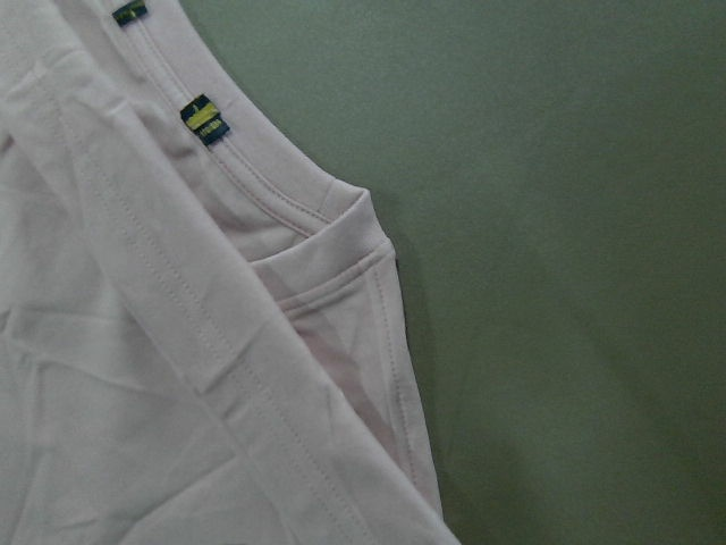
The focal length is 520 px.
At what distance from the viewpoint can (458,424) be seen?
0.181m

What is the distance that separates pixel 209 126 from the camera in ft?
0.621

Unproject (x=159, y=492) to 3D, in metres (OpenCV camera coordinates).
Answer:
(-0.073, 0.079, 0.188)

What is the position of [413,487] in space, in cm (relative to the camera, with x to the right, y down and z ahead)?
(1.6, 7.3, 17.7)

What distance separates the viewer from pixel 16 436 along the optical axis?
19.1cm

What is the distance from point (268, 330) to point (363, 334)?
0.033m

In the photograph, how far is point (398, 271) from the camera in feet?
0.607

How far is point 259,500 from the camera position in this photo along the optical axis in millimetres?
185

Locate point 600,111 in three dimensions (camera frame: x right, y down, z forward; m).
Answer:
(0.082, -0.055, 0.181)

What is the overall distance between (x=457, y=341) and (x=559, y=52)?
0.107m

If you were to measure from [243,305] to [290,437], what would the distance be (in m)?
0.049

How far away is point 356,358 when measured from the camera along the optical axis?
0.607 feet

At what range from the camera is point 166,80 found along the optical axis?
0.191m

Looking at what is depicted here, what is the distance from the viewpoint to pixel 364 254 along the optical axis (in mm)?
184

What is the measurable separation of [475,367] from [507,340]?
0.014m

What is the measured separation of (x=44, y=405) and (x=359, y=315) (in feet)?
0.393

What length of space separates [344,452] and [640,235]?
0.125 metres

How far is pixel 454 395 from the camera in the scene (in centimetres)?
18.2
